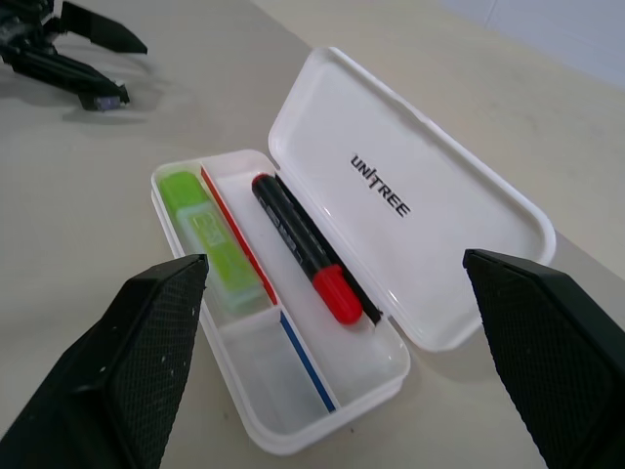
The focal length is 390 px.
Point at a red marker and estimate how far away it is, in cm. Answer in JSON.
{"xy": [324, 274], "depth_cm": 21.9}
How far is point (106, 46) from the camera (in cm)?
34.7
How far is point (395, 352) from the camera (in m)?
0.200
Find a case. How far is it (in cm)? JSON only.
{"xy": [400, 199], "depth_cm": 20.8}
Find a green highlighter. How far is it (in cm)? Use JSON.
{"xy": [235, 282], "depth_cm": 20.6}
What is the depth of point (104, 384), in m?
0.055
